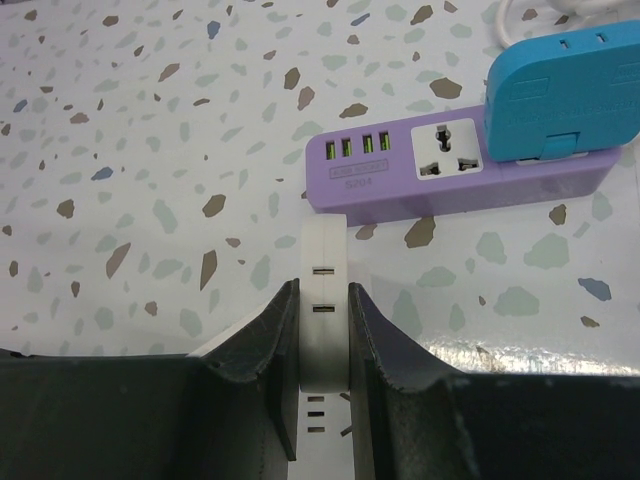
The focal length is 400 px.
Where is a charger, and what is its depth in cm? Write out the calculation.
Position in the image: (324, 265)
Opposite edges: (321, 214), (325, 393)
Apparent size = √((325 - 321)² + (393 - 214)²) = 179 px
Actual size ≈ 6.2 cm
Depth = focal length · actual size / apparent size = 400 · 6.2 / 179 = 13.9 cm
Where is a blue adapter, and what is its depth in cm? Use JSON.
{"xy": [560, 90], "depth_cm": 15.7}
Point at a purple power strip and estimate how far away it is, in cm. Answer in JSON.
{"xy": [400, 190], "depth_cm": 20.7}
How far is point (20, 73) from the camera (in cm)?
38.2
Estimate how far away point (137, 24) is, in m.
0.363
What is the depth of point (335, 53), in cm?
29.1
